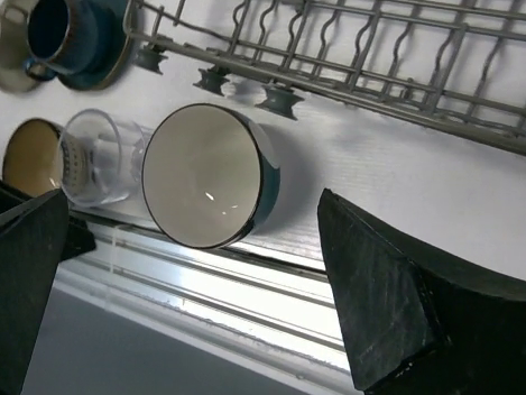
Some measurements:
1. Suppose a fan blew on the cup from the side that faces away from the centre of the picture. Which way would it get pushed, left or right?
Right.
2. Viewed in portrait after a clockwise quarter-turn, does the grey dish rack at (487, 93) lie toward the top or bottom?
Bottom.
3. To spot the grey dish rack at (487, 93) near the beginning of an edge-to-edge sweep of the photo, should the sweep begin at the left or right edge?
Right.
4. In which direction, right or left, would the cup travel across the frame if it were brought toward the middle?
Right.
